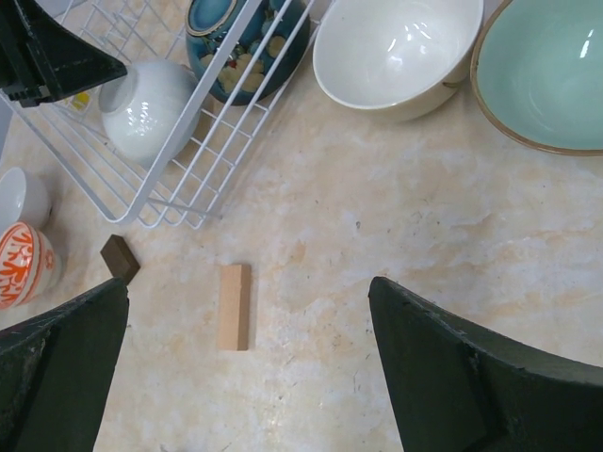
Measured sideways from the fingers, the position of the white bowl at (393, 44) is 11.4cm to the right.
With respect to the gripper tips, the lateral displacement of the dark wooden block at (116, 253) is 16.2cm to the left.
The gripper's remaining advance to be level with the dark wooden block at (116, 253) is 20.4cm.
The white bowl at (393, 44) lies ahead of the gripper tips, along the gripper axis, by 24.6cm.
